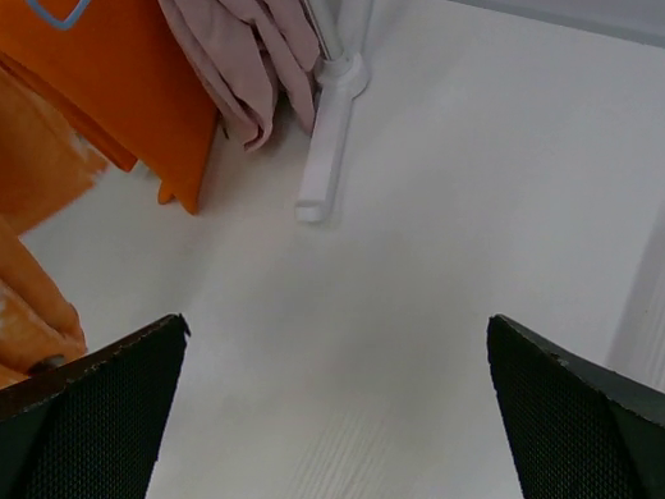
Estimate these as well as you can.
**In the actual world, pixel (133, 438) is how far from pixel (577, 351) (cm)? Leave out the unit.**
39.1

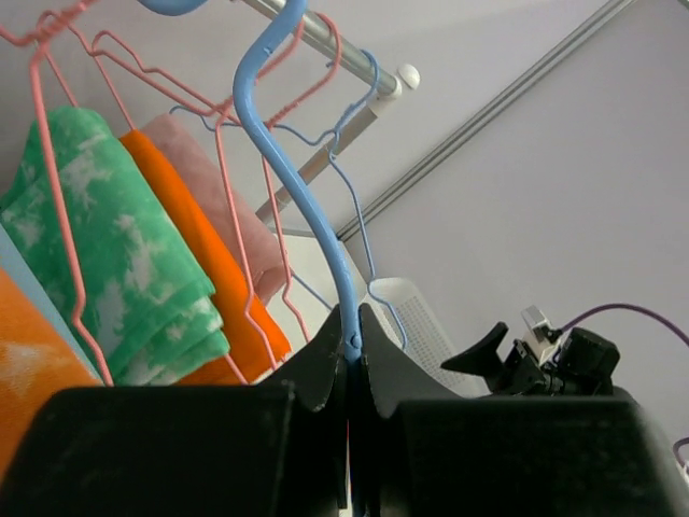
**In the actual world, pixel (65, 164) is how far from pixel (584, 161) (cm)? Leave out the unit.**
98.9

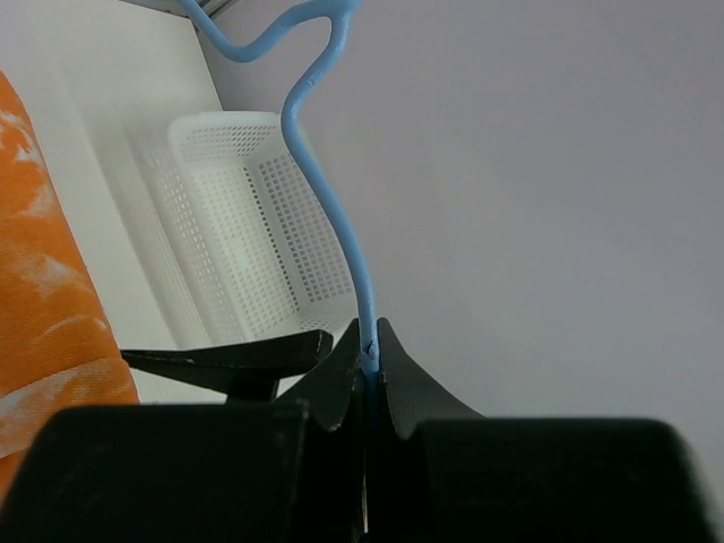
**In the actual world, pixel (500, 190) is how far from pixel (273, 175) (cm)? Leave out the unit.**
36.4

